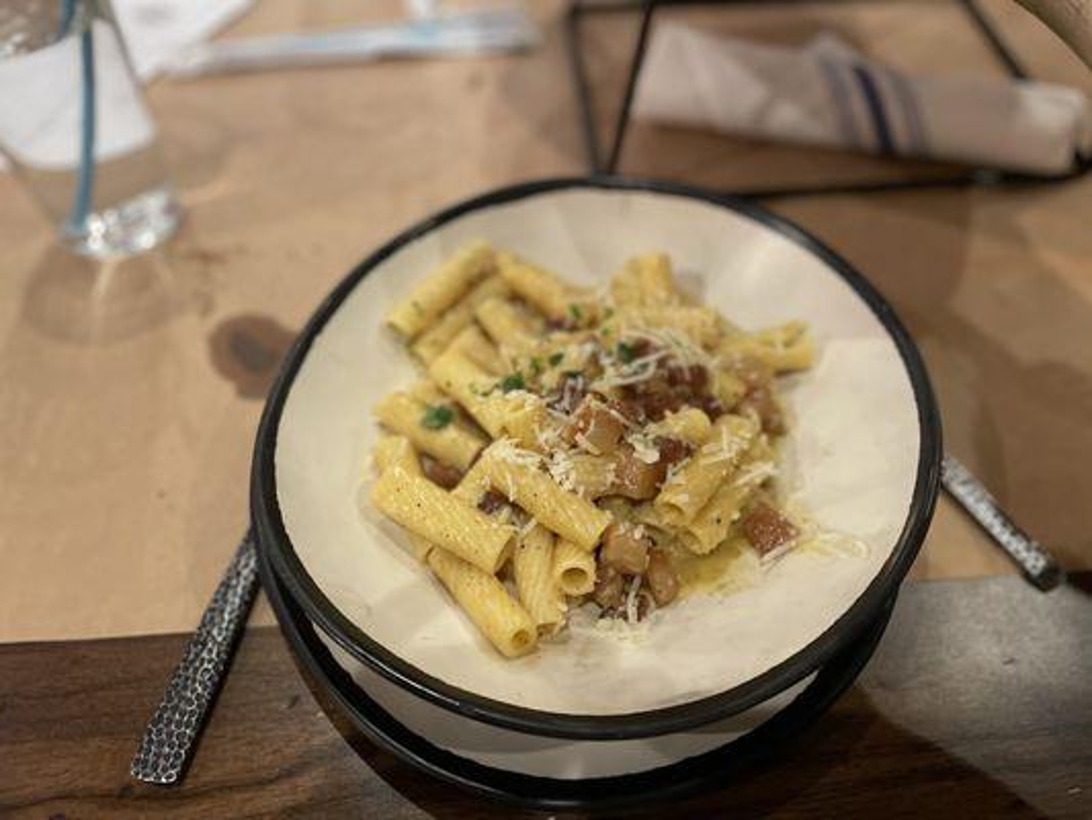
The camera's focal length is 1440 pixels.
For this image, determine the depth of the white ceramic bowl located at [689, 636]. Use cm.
I'd say 49.8 centimeters.
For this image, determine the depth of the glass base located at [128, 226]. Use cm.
I'd say 71.2 centimeters.
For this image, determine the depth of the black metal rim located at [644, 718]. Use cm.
I'd say 45.6 centimeters.
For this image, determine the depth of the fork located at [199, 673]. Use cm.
I'd say 52.9 centimeters.
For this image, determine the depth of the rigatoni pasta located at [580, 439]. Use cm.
I'd say 52.5 centimeters.
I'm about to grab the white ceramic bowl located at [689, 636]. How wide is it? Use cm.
25.0 centimeters, roughly.
